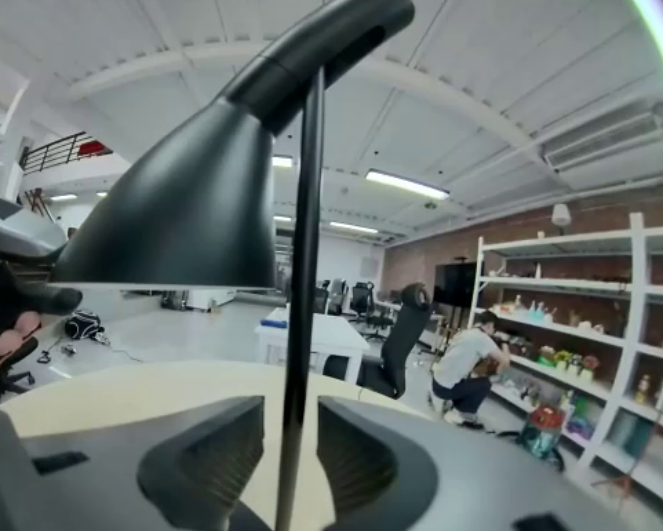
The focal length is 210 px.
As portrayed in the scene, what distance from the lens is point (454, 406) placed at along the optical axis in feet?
4.98

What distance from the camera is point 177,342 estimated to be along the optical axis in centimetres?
210.5

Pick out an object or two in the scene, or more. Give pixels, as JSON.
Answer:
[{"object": "thin pole", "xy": [298, 349]}]

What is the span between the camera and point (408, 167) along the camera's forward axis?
118.07 inches

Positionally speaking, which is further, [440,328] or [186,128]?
[440,328]

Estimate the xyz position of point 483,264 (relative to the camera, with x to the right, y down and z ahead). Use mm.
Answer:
(2197, -75, 2789)

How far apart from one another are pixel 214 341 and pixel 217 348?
0.826 ft

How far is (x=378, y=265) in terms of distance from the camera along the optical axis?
5351 millimetres

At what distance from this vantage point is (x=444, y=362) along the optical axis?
1611 millimetres

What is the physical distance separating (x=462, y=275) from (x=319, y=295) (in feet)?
8.02

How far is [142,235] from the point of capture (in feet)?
0.22

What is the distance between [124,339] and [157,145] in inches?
119.88

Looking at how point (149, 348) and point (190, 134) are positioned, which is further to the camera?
point (149, 348)

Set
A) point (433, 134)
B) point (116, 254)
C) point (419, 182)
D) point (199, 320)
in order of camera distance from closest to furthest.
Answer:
point (116, 254), point (433, 134), point (419, 182), point (199, 320)

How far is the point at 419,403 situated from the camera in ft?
6.13

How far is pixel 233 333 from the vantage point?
305.6 cm

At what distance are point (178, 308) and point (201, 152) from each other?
4940mm

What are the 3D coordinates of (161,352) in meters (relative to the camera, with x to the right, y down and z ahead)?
(-1.905, 0.952, 1.733)
